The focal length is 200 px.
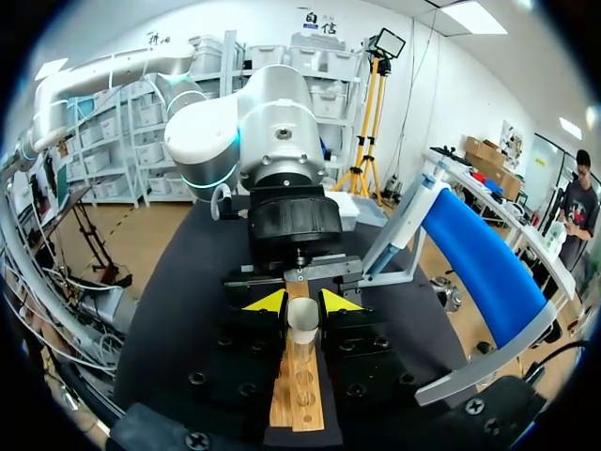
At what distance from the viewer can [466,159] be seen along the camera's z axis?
229.8cm

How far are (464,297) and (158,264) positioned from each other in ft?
6.61

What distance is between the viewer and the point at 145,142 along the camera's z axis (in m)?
1.82

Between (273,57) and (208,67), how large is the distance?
24.70 inches

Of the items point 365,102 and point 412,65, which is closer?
point 365,102

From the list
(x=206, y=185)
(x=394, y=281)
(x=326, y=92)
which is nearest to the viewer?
(x=206, y=185)

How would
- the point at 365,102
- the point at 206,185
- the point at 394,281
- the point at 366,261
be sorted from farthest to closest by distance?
the point at 365,102 → the point at 394,281 → the point at 366,261 → the point at 206,185

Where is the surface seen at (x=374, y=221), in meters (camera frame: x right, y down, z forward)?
(0.211, 0.004, 0.578)

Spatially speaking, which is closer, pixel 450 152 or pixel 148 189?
pixel 450 152

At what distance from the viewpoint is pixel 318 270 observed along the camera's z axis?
0.17 metres

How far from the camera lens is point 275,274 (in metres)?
0.18

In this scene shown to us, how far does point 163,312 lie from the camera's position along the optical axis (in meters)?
0.30

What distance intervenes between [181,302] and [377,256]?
16.08 inches

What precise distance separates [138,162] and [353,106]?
247.5cm

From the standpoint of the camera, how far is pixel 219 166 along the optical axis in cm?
24.5

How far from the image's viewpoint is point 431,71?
1643mm

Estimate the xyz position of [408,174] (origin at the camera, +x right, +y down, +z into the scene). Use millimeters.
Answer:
(1487, -653, 2498)

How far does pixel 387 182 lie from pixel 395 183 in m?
0.13

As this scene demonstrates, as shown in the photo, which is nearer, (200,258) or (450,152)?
(200,258)

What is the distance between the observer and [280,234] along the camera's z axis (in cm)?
11.7

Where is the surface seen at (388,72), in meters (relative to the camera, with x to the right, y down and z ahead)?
(0.768, -1.352, 1.327)

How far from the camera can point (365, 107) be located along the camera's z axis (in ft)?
4.90

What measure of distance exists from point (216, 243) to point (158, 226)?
168.6 cm
